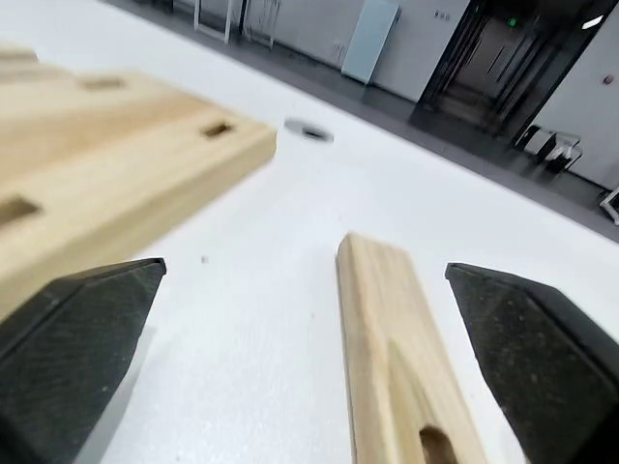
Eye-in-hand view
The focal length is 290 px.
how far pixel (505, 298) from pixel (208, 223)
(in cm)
13.5
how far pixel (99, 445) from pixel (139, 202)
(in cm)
8.3
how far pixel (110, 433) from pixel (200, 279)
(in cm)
6.2
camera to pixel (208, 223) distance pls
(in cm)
15.7
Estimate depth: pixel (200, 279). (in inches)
5.1
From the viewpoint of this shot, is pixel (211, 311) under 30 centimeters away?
Yes.
